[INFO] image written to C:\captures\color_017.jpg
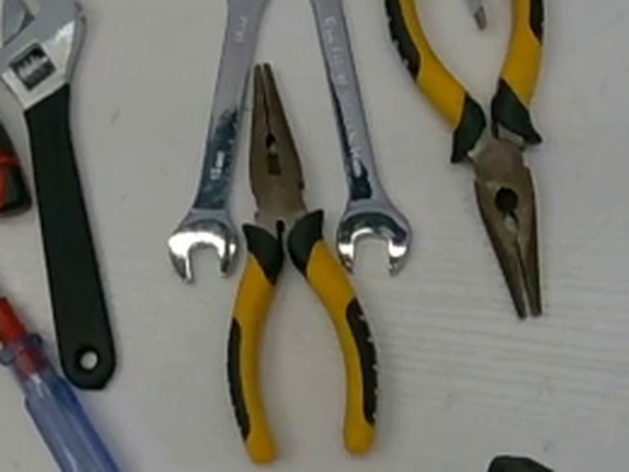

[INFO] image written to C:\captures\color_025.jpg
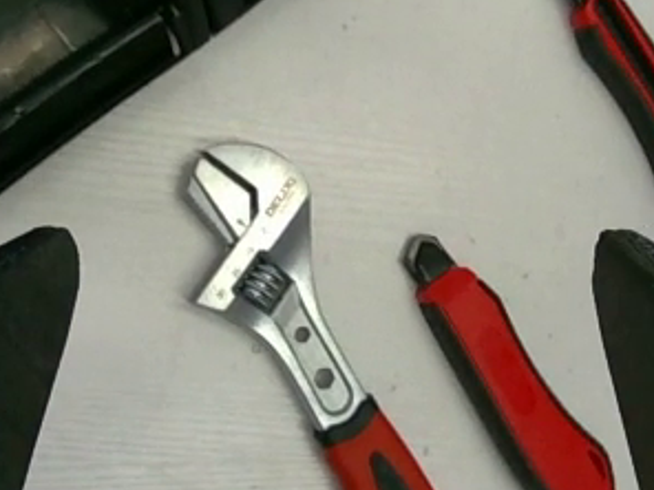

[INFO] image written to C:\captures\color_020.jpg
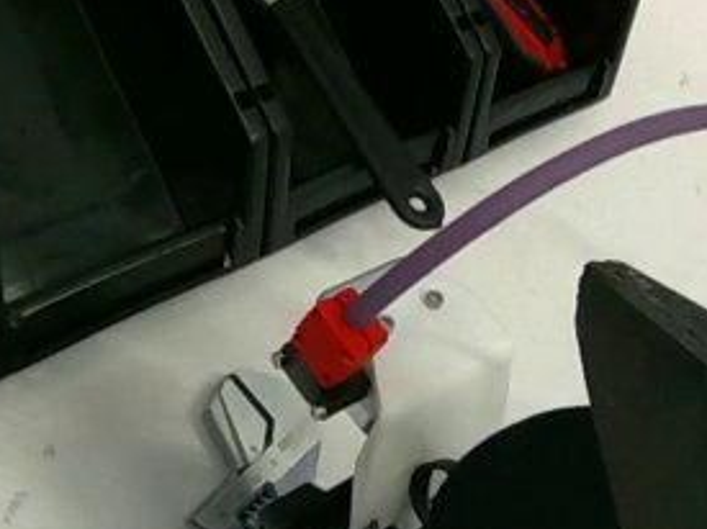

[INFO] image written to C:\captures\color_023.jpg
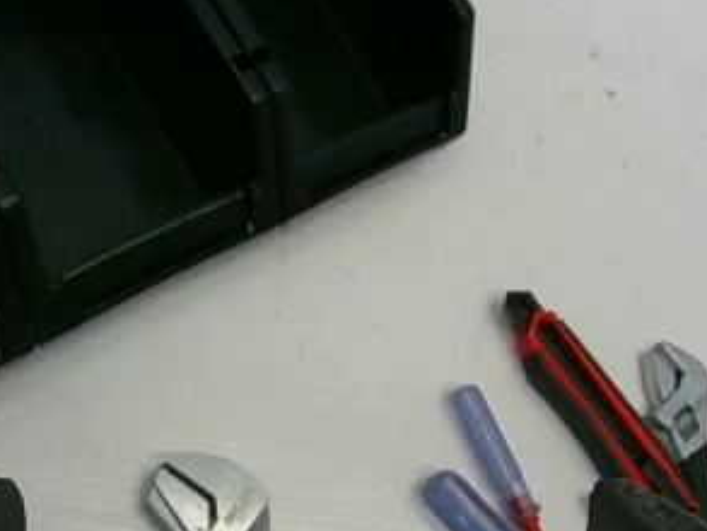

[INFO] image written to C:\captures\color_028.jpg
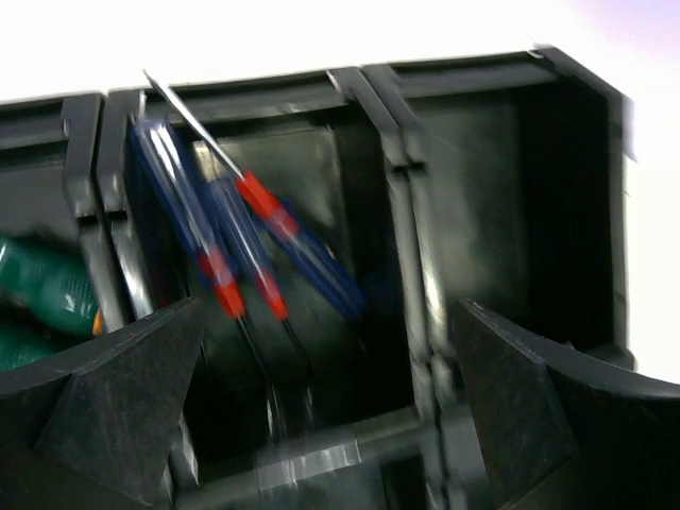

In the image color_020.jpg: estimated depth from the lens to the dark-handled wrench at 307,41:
447mm
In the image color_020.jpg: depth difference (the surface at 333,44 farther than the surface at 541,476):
229mm
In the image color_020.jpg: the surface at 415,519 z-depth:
305mm
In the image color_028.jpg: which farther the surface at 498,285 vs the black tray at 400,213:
The surface at 498,285
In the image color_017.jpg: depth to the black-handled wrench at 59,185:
407mm
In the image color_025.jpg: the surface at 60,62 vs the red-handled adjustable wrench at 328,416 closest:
The surface at 60,62
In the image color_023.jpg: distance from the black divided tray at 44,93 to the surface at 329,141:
135mm
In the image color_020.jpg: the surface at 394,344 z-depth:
282mm
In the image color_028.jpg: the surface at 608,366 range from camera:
86mm
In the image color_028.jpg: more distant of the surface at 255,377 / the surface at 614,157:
The surface at 255,377
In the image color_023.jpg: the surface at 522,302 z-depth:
481mm
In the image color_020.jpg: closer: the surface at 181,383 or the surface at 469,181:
The surface at 181,383
